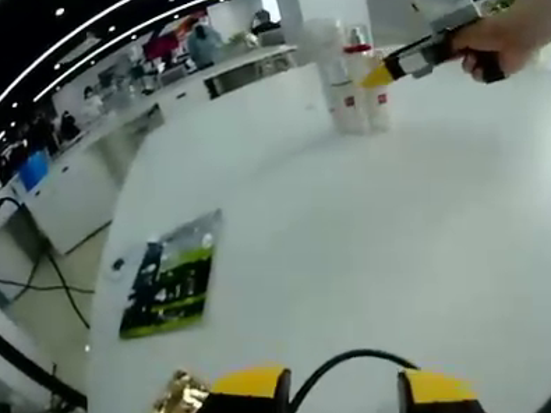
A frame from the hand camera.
[request] What's the distance to the dark green leaflet seen at (172, 278) from the camera position?
[reply] 29.6cm
[request] How far is the round white table seen at (444, 222) from the surface at (398, 29)?
[reply] 338.0cm
[request] How far is it from the surface at (113, 151) over to the surface at (145, 176)?
[reply] 267.7cm
[request] What is the distance between the camera and the round white table seen at (444, 222)?
[reply] 22.8cm
[request] How much distance separates the camera from the surface at (145, 176)?
[reply] 60.6cm
[request] Quick one: depth of the surface at (398, 29)?
[reply] 268.9cm
